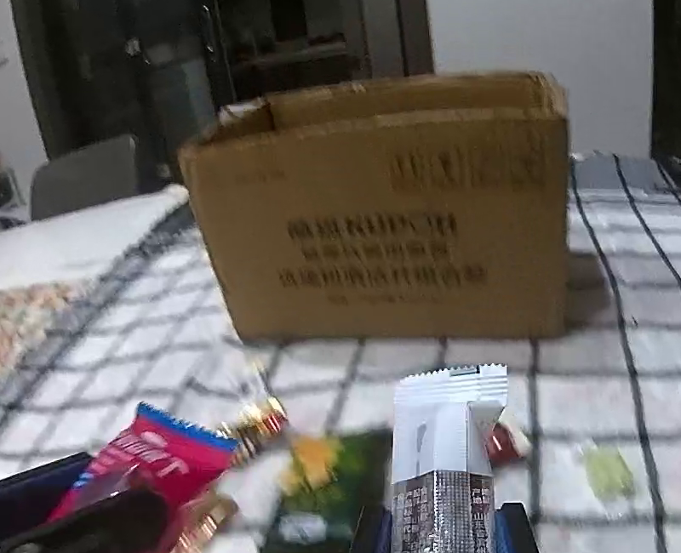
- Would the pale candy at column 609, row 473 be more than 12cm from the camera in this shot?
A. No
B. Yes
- B. Yes
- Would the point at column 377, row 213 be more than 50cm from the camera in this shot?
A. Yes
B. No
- B. No
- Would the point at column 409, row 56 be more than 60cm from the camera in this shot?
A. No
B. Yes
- B. Yes
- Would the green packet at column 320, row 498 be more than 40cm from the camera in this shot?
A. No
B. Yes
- A. No
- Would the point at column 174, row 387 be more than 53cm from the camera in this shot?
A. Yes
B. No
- B. No
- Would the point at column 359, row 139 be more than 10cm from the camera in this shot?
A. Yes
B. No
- A. Yes
